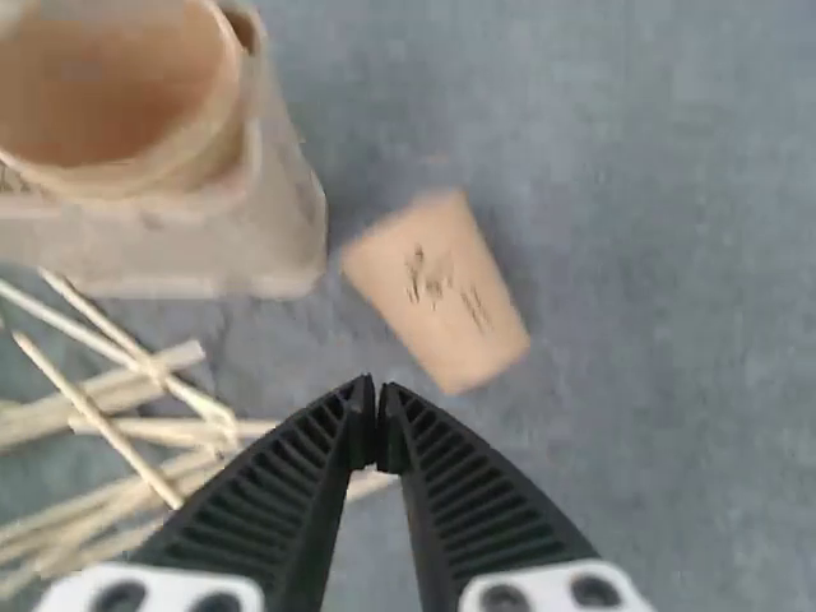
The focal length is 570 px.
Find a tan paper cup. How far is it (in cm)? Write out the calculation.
Location: (423, 267)
Edge pixels: (393, 216), (496, 373)
Span in pixels = sqrt((496 - 393)^2 + (373 - 216)^2) = 188 px
Real span ≈ 8.9 cm
Depth = focal length * real span / span in pixels = 570 * 8.9 / 188 = 27.0 cm
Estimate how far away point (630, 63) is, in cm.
37.2
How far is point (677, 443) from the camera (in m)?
0.317
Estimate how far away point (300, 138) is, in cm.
35.7
